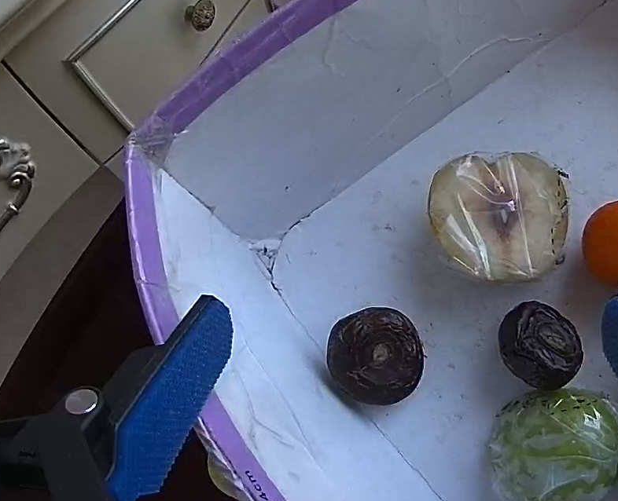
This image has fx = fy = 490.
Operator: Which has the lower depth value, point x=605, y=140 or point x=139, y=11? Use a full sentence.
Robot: Of point x=605, y=140 and point x=139, y=11, nearest the camera position is point x=605, y=140.
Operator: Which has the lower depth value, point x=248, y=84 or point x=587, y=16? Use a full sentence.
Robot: Of point x=248, y=84 and point x=587, y=16, nearest the camera position is point x=248, y=84.
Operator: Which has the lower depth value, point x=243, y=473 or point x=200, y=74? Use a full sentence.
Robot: Of point x=243, y=473 and point x=200, y=74, nearest the camera position is point x=243, y=473.
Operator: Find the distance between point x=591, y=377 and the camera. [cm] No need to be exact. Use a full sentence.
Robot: In this image, the depth of point x=591, y=377 is roughly 19 cm.
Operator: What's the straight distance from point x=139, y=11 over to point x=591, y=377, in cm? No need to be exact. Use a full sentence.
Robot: The vector from point x=139, y=11 to point x=591, y=377 has a length of 39 cm.
